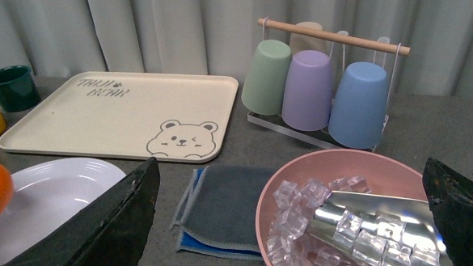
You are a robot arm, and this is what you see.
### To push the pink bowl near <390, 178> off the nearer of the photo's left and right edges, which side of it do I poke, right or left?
left

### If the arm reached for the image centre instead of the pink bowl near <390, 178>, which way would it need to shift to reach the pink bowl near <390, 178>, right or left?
right

